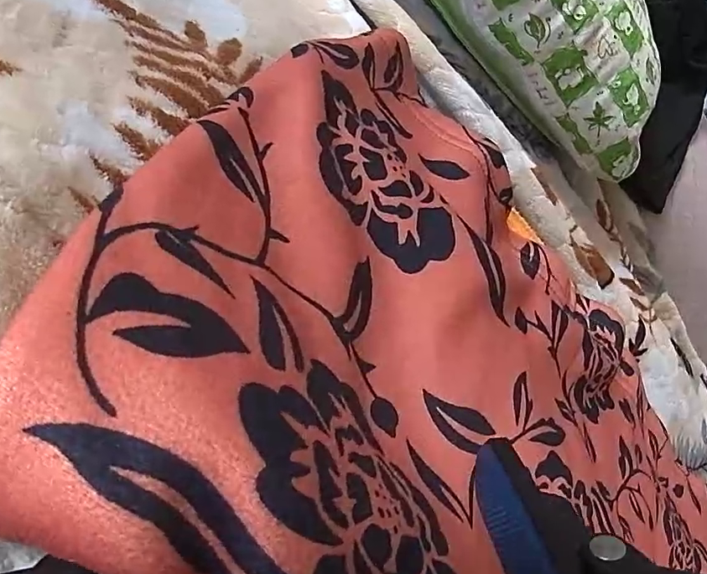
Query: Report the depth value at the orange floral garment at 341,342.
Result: 13.4 cm
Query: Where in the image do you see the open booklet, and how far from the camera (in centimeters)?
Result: not in frame
